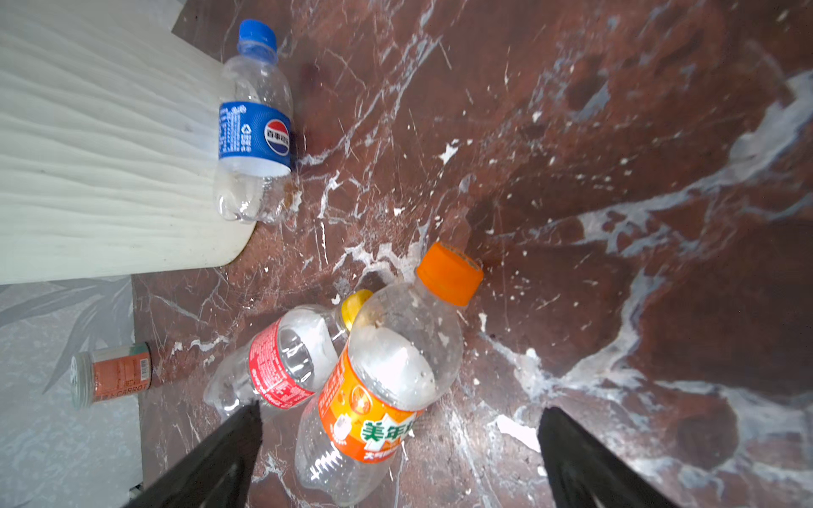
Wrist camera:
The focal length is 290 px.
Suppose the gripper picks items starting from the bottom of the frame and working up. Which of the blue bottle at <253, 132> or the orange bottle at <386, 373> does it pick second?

the blue bottle

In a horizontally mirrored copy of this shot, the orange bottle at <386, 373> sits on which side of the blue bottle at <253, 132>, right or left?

left

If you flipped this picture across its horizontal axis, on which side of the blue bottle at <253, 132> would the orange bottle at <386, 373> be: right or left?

right

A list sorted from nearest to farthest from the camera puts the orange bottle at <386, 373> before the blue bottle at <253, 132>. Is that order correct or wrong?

correct

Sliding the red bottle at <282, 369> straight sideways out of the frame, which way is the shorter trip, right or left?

left

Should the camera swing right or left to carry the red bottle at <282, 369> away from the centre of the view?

right

